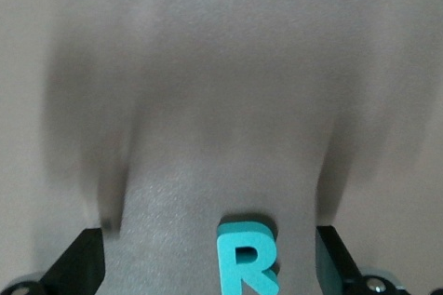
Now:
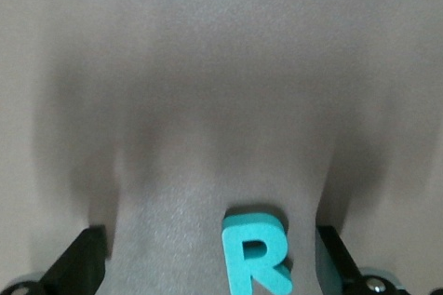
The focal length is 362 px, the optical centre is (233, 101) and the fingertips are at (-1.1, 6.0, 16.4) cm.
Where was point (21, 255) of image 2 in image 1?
[24, 253]
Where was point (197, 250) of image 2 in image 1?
[192, 253]
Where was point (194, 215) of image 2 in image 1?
[191, 221]
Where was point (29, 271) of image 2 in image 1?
[30, 270]
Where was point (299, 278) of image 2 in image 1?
[284, 281]
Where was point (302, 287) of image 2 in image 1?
[288, 289]
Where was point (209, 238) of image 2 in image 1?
[204, 243]
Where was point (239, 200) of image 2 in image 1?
[234, 208]
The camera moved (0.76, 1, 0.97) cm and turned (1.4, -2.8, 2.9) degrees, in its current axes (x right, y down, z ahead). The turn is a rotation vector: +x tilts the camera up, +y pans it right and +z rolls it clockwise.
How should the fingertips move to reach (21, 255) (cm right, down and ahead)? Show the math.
Same point in image 1: (24, 253)
Lens distortion: small
With the camera's turn undone = (24, 253) rotated by (-1.4, 2.8, -2.9) degrees = (53, 269)
Shift in x = 53 - 21 = 32 px
Pixels from centre = 53 - 233 = -180 px
Depth = (focal length × move right - pixels from centre × move ahead) / shift = (362 × 0.76 - (-180) × 0.97) / 32 = (275.12 - (-174.6)) / 32 = 449.72 / 32 = 14.1 cm
Right of the camera ≈ -8.4 cm
Down from the camera ≈ 6.1 cm
Offset = (right, down, depth) - fingertips = (-8.4, 6.1, 14.1) - (-1.1, 6.0, 16.4) = (-7.3, 0.1, -2.3) cm
Would the fingertips close on that exact spot? no
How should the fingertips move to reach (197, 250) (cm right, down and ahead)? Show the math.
Same point in image 1: (192, 253)
Lens distortion: small
With the camera's turn undone = (192, 253) rotated by (-1.4, 2.8, -2.9) degrees = (217, 264)
Shift in x = 217 - 197 = 20 px
Pixels from centre = 217 - 233 = -16 px
Depth = (focal length × move right - pixels from centre × move ahead) / shift = (362 × 0.76 - (-16) × 0.97) / 20 = (275.12 - (-15.52)) / 20 = 290.64 / 20 = 14.5 cm
Right of the camera = (x - centre x) × depth / focal length = (197 - 233) × 14.5 / 362 = -1.4 cm
Down from the camera = (y - centre y) × depth / focal length = (250 - 101) × 14.5 / 362 = 6.0 cm
Offset = (right, down, depth) - fingertips = (-1.4, 6.0, 14.5) - (-1.1, 6.0, 16.4) = (-0.3, 0.0, -1.9) cm
Would the fingertips close on that exact spot? yes
